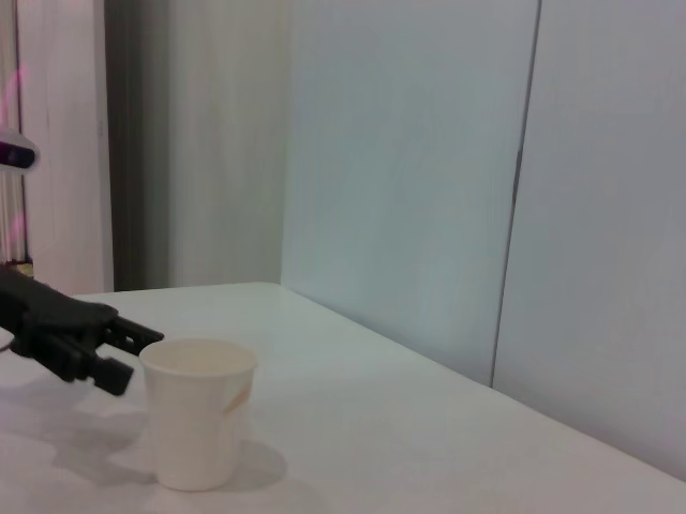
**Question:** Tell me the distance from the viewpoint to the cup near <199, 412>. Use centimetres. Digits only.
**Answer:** 39.7

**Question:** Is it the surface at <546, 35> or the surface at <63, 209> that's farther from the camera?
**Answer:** surface at <63, 209>

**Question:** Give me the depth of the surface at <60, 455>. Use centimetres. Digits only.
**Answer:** 44.0

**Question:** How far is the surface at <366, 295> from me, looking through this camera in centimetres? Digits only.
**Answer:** 74.2

